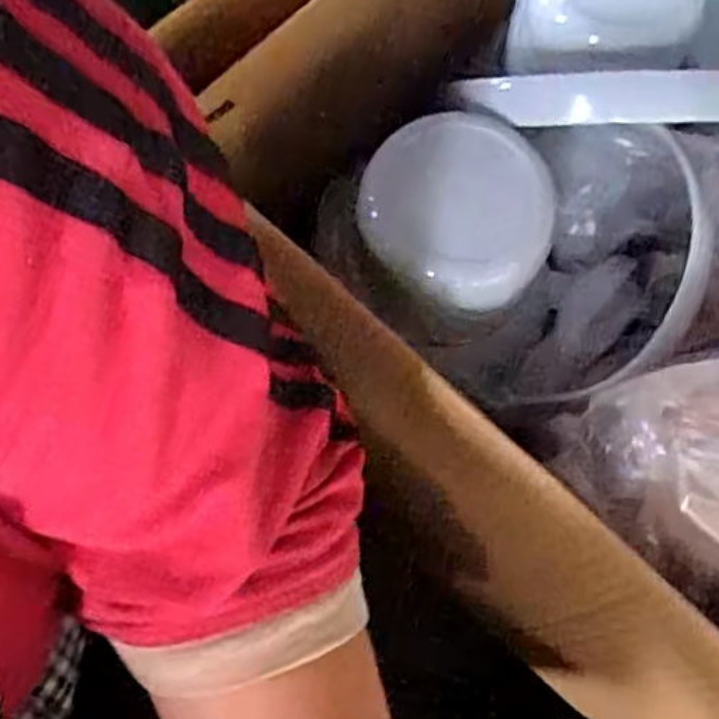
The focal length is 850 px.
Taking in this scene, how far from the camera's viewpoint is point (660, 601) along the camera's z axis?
34.6 centimetres

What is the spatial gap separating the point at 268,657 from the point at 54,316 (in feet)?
0.41

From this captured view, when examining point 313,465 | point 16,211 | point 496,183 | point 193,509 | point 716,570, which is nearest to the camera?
point 16,211

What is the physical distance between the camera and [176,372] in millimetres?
219

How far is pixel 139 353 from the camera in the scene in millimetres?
207

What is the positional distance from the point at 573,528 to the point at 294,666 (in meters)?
0.16

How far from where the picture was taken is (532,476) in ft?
1.19

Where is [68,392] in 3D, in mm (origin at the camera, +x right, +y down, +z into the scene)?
(-66, 8, 196)

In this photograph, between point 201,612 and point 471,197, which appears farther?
point 471,197

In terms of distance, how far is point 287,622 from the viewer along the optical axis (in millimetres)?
260

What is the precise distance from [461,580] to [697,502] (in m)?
0.22

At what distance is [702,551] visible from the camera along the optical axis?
0.36 metres

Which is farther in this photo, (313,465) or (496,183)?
(496,183)

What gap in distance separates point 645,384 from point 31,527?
23.3cm

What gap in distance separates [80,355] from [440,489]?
27.8 cm

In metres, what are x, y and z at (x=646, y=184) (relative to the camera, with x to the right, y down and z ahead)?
(0.164, -0.098, 0.482)

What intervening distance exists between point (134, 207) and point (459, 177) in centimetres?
25.6

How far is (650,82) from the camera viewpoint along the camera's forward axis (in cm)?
41.0

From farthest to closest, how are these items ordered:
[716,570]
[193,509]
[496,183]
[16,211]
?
1. [496,183]
2. [716,570]
3. [193,509]
4. [16,211]

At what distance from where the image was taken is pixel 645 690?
1.365 feet

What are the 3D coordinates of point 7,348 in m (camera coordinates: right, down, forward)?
(-0.073, -0.002, 0.181)

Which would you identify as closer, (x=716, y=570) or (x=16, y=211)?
(x=16, y=211)

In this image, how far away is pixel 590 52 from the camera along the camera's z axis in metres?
0.45
